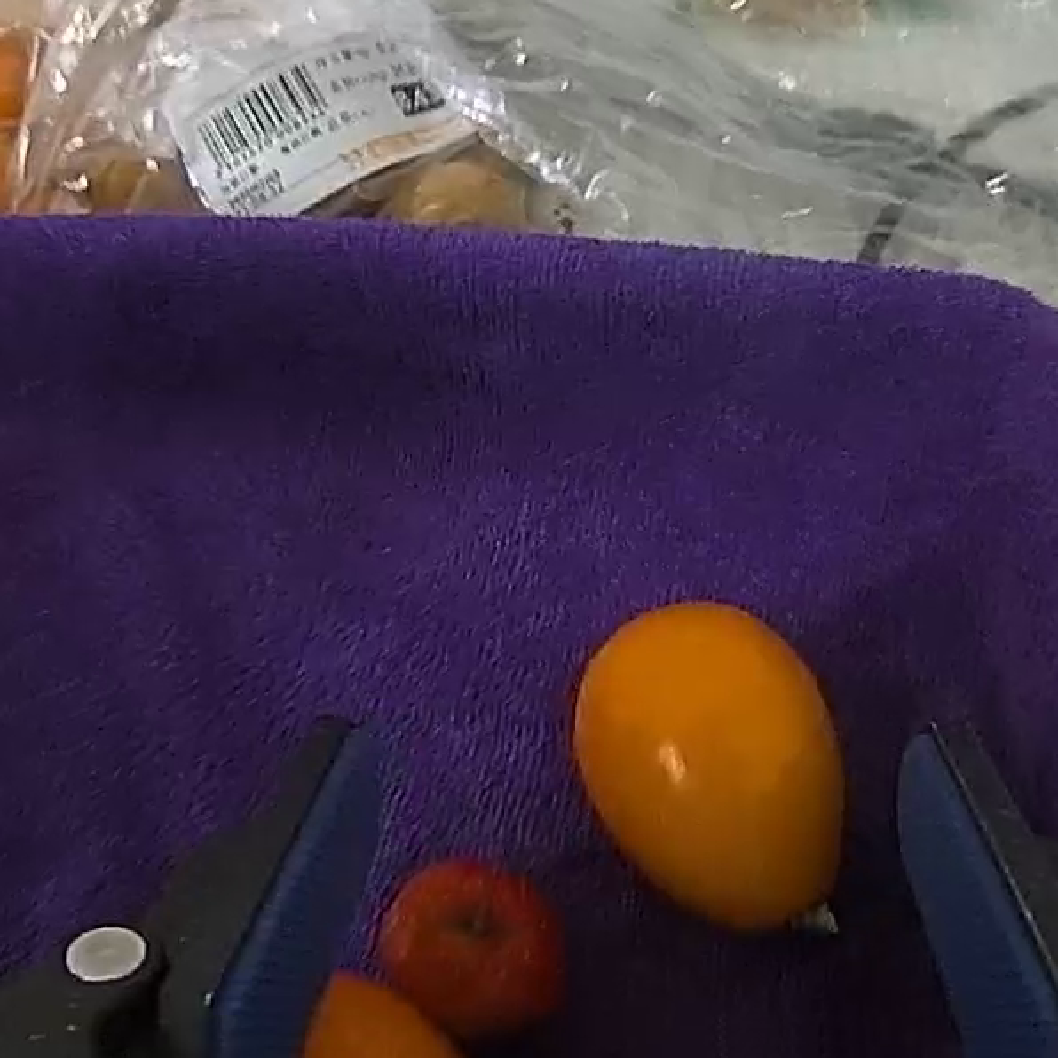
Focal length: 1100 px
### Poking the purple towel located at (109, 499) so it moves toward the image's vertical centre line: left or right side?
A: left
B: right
A

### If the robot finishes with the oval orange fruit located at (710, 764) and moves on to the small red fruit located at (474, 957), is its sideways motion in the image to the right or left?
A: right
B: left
B

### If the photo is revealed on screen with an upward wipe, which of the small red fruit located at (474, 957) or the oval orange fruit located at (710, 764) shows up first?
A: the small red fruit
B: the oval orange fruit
A

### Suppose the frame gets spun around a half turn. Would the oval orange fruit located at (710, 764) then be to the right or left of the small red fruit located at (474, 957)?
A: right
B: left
B

